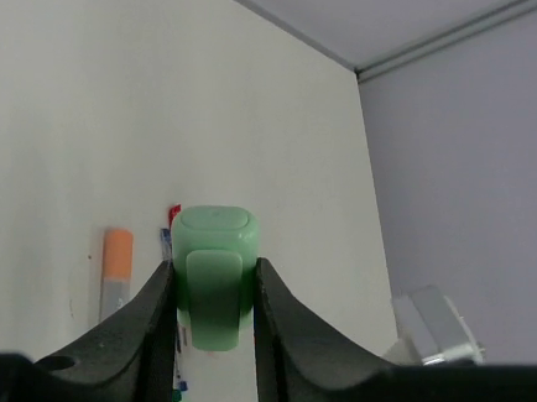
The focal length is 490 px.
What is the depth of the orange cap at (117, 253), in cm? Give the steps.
True size ≈ 4.1 cm
Edge pixels: (116, 277), (119, 228)
Apparent size = √((119 - 116)² + (277 - 228)²) = 49 px
Depth = focal length · true size / apparent size = 490 · 4.1 / 49 = 41.0 cm
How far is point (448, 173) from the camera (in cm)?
82.4
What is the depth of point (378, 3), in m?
0.739
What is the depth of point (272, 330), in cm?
9.1
